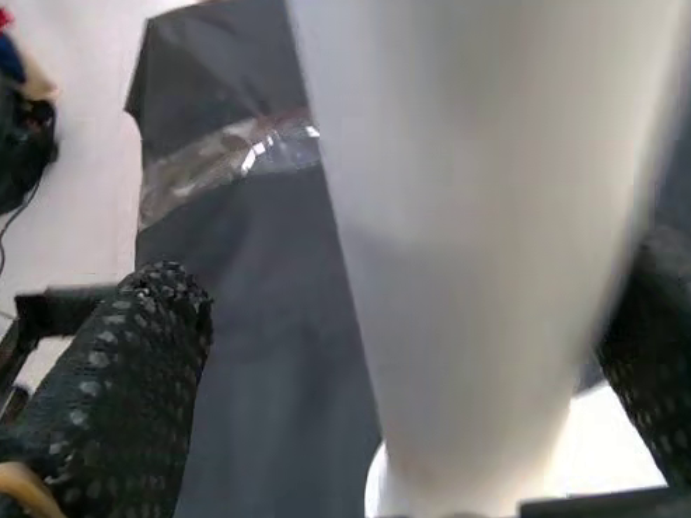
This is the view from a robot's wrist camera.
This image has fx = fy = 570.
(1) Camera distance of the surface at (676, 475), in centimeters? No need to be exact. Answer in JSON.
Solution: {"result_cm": 7}
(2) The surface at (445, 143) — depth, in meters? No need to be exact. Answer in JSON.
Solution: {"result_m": 0.06}
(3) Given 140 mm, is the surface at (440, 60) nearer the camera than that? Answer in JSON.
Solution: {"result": true}
